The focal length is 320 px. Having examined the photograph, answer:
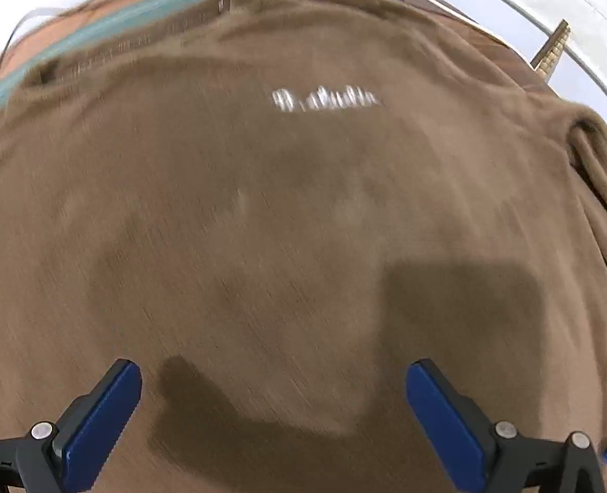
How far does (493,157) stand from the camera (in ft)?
0.608

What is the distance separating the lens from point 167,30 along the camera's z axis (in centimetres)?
22.5

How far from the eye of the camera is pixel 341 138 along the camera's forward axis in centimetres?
17.9

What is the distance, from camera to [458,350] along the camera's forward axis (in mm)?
137

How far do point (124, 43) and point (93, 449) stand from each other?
31.2 cm

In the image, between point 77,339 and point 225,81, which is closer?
point 77,339

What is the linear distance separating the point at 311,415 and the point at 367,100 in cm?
18.9

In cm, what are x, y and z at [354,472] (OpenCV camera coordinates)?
(2.5, 9.8, 11.2)

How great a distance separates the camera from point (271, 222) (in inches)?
6.11

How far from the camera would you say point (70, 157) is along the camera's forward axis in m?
0.164

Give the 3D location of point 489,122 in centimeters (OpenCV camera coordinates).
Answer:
(14.1, -9.4, 19.6)

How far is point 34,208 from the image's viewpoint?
5.83 inches

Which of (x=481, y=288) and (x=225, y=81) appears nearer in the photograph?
(x=481, y=288)

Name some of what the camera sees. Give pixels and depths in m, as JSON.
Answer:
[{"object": "brown fleece garment", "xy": [258, 239], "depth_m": 0.151}]

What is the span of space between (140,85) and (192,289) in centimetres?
16.4

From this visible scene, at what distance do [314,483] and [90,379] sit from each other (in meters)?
0.115

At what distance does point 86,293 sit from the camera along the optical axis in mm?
133

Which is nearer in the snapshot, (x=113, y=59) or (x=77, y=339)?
(x=77, y=339)
